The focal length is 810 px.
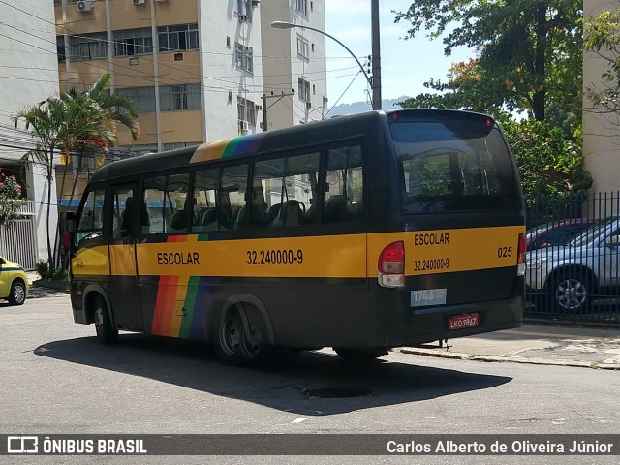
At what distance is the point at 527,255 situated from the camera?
14008 mm

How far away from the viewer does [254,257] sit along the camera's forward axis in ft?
31.7

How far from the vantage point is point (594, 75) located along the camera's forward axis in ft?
70.0

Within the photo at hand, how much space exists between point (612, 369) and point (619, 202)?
3697mm

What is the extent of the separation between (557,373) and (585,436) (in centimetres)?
345

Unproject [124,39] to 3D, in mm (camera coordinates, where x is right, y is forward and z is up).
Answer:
(-9687, 42125, 10091)

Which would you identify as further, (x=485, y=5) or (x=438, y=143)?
(x=485, y=5)

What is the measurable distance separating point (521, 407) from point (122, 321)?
6.89 m

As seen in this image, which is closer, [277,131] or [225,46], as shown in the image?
[277,131]

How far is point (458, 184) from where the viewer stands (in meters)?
8.83

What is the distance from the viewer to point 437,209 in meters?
8.55

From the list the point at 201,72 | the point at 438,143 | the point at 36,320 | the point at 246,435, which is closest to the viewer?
the point at 246,435

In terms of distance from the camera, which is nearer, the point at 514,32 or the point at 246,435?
the point at 246,435

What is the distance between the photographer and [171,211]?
11109mm

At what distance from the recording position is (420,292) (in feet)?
27.5

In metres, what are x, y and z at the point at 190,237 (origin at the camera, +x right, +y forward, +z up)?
(-1.59, 10.73, -0.07)

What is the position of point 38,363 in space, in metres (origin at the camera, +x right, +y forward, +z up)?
(-3.74, 11.09, -1.81)

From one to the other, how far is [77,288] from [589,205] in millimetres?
8722

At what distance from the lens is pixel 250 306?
9.92 meters

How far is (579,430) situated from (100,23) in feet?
132

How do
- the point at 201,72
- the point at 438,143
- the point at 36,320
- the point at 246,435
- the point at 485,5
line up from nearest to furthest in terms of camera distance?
1. the point at 246,435
2. the point at 438,143
3. the point at 36,320
4. the point at 485,5
5. the point at 201,72

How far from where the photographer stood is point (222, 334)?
10.4 metres

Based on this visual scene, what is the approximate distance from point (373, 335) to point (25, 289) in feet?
55.7
